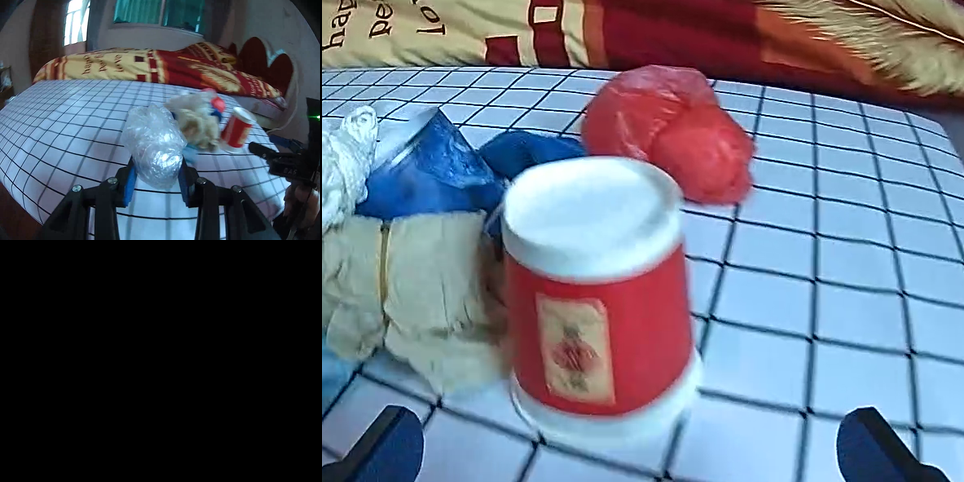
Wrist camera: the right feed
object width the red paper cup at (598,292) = 0.056 m
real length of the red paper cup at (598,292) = 0.097 m
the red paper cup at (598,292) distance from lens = 0.130 m
